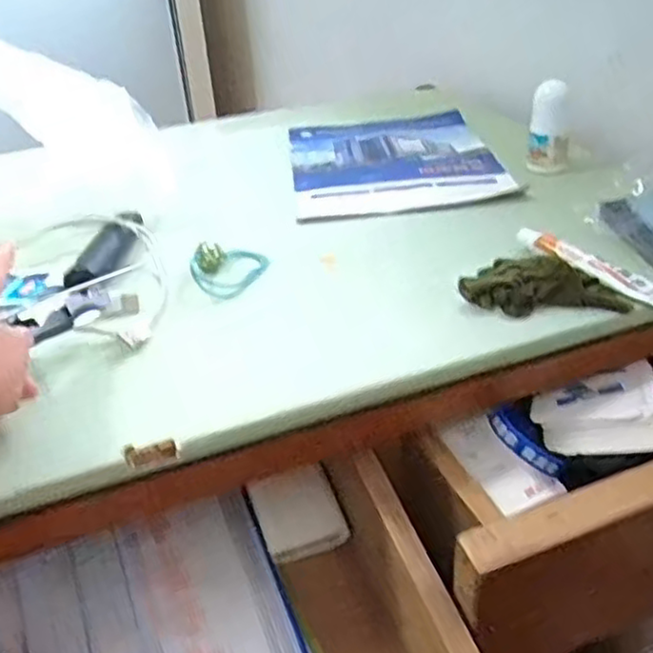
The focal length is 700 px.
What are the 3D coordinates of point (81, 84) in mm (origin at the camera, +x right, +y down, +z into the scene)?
(-233, -230, 664)

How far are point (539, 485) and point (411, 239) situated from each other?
0.700ft

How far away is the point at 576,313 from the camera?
44.5 cm

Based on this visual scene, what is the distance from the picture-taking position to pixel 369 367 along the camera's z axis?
0.462m

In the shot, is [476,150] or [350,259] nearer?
[350,259]

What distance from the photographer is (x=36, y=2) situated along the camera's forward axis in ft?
5.320

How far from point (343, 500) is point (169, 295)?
0.201 metres

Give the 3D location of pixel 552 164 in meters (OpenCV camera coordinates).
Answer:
(0.217, -0.156, 0.671)

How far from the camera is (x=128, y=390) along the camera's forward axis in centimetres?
43.3

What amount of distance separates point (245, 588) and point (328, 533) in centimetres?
7.2

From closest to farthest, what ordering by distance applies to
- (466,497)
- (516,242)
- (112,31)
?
(466,497) < (516,242) < (112,31)

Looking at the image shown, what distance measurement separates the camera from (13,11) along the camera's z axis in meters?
1.611

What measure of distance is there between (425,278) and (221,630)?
0.279 metres

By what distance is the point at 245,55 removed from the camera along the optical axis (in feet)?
6.401

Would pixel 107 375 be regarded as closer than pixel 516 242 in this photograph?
Yes

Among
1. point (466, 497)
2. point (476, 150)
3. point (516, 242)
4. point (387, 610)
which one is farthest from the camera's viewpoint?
point (476, 150)

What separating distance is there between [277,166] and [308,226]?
0.155 m

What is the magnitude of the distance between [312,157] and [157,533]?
1.448ft

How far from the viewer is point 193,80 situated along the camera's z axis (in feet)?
5.949

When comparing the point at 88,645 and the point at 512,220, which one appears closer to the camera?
the point at 88,645

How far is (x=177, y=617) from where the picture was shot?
0.462 m

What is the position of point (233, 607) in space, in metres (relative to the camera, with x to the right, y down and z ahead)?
(-0.062, 0.187, 0.465)

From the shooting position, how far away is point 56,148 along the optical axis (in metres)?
0.655
